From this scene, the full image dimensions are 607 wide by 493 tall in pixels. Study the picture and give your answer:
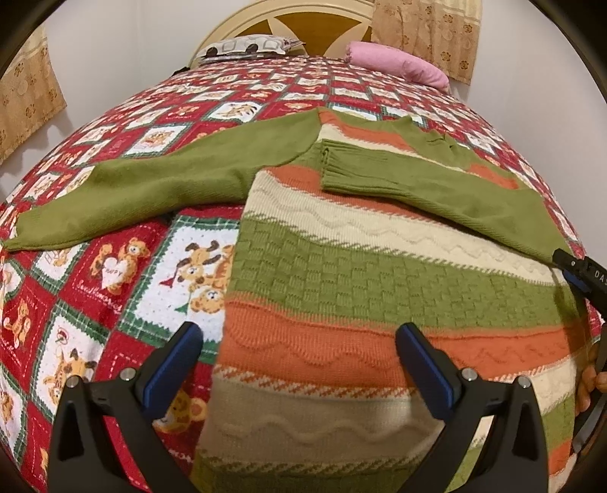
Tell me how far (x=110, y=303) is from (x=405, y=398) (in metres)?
0.176

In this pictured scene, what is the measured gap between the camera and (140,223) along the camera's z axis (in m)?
0.155

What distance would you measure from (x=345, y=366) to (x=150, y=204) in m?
0.169

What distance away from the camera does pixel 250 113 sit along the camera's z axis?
289 millimetres

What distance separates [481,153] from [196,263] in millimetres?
475

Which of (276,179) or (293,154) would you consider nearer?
(276,179)

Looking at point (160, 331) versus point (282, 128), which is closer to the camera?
point (160, 331)

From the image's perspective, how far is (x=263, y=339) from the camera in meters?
0.093

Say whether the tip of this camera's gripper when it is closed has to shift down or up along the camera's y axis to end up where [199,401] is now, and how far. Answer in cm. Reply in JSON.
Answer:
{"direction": "down", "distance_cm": 2.9}

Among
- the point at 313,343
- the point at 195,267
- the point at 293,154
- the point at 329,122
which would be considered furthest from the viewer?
the point at 329,122

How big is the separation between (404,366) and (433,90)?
116.8cm

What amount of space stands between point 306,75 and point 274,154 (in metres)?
0.547

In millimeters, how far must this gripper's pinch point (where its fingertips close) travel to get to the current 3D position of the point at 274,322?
33

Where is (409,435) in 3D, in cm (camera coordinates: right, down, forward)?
(5.0, 7.8, 7.2)

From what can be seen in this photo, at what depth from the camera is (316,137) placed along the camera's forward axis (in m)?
0.214

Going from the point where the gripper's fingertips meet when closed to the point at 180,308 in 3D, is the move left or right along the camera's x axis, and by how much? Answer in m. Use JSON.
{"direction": "left", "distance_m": 0.062}

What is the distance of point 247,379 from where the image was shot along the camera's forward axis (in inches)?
3.26

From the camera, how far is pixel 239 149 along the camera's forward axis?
0.203 meters

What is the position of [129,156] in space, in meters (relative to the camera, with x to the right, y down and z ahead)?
(-0.218, -0.134, 0.225)

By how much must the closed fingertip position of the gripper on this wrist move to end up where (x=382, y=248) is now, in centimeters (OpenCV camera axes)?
(5.1, -4.1, 0.2)

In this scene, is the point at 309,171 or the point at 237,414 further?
the point at 309,171

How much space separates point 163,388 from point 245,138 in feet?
0.767

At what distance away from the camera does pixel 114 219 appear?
0.473 feet

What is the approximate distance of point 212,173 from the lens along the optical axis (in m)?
0.160

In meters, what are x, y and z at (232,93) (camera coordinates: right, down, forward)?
(-0.123, -0.319, 0.356)

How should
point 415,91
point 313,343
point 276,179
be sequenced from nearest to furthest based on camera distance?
1. point 313,343
2. point 276,179
3. point 415,91

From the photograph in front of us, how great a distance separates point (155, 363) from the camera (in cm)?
7.0
